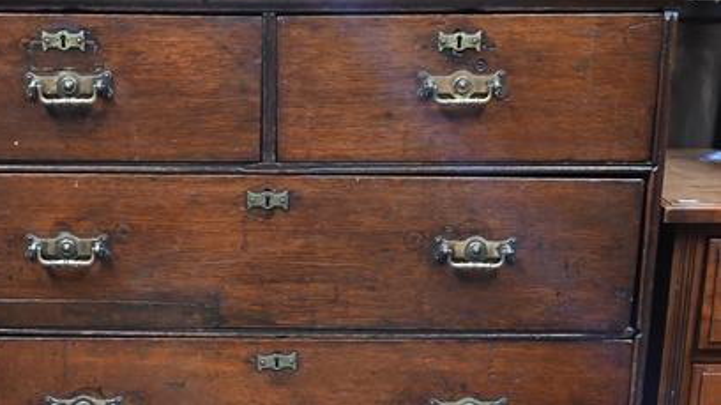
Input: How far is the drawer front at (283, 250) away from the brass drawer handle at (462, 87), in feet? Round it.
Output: 1
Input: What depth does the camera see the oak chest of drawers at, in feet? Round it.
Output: 7
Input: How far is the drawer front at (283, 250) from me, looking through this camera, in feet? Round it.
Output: 6
